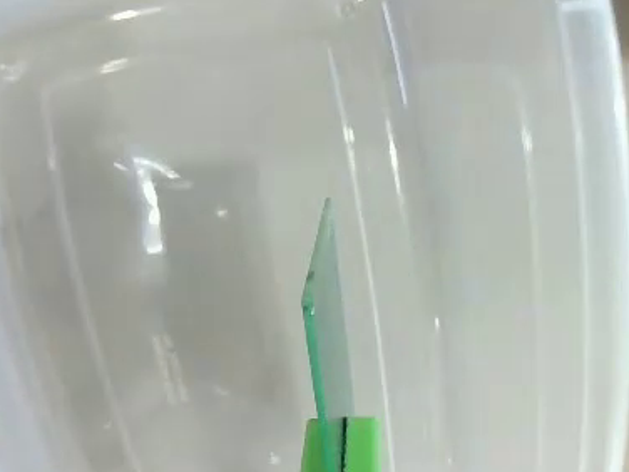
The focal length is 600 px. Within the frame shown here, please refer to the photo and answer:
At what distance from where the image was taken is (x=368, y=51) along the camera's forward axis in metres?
0.24

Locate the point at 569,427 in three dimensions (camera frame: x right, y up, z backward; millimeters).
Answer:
(101, -74, -215)

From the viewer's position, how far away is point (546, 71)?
0.18 m

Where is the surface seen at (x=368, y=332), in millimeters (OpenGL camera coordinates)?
(24, -42, -262)

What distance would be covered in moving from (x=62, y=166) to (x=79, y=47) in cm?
4.4

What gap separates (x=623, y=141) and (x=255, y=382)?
0.17 metres

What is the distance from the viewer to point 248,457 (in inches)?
9.84

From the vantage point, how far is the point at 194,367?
23.6 cm

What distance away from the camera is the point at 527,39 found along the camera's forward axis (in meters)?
0.19

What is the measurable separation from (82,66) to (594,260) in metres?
0.19

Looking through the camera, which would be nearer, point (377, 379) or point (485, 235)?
point (485, 235)

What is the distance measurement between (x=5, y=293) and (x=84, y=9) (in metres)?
0.11

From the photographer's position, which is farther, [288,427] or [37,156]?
[288,427]

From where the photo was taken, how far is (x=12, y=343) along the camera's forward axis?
208mm

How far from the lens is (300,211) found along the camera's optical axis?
242mm

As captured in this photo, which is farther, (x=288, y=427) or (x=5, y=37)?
(x=288, y=427)

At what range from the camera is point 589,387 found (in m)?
0.20

